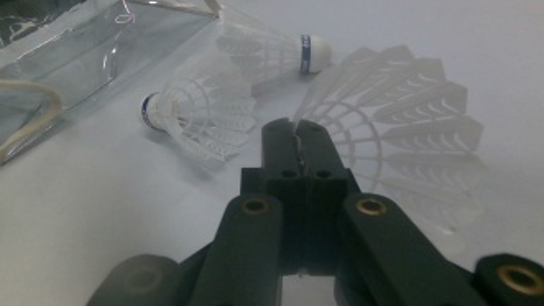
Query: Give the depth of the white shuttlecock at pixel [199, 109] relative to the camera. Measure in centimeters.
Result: Approximately 21.8 cm.
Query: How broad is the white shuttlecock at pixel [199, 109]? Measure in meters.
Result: 0.058 m or so.
